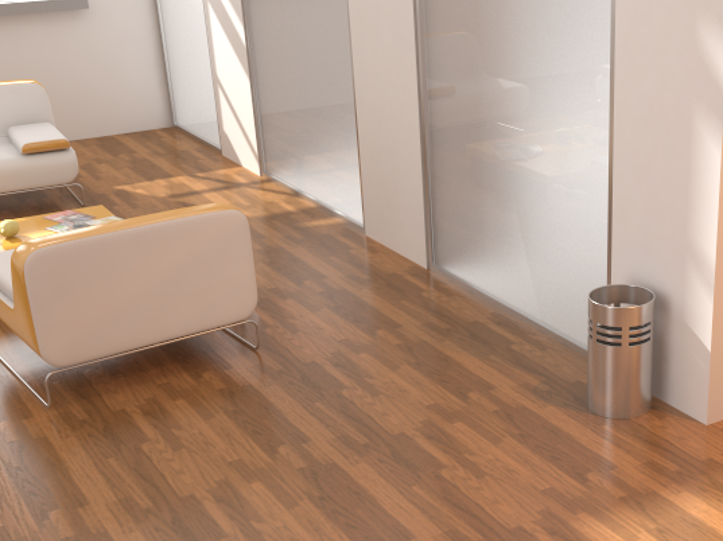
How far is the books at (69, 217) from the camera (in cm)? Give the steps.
Edge pixels: (42, 216), (96, 220)
Actual span: about 29.5 cm
Apparent span = sqrt((96 - 42)^2 + (220 - 216)^2) = 54 px
Focal length: about 1190 px
Depth = focal length * actual span / apparent span = 1190 * 29.5 / 54 = 650.1 cm
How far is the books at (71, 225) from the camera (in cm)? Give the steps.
Edge pixels: (46, 229), (93, 218)
Actual span: about 25.7 cm
Apparent span = sqrt((93 - 46)^2 + (229 - 218)^2) = 48 px
Depth = focal length * actual span / apparent span = 1190 * 25.7 / 48 = 637.1 cm
